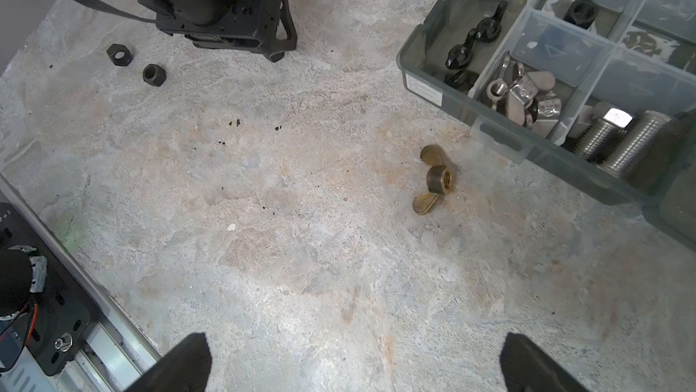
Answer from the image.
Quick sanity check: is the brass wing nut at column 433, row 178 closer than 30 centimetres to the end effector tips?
Yes

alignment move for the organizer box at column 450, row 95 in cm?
right 7.7, then up 3.5

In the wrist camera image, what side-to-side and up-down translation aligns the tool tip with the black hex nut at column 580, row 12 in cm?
right 20.0, then up 8.9

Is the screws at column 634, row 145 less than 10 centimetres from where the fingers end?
No

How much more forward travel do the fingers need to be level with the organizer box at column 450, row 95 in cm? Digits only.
17.2

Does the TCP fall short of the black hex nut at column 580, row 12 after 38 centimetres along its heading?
No

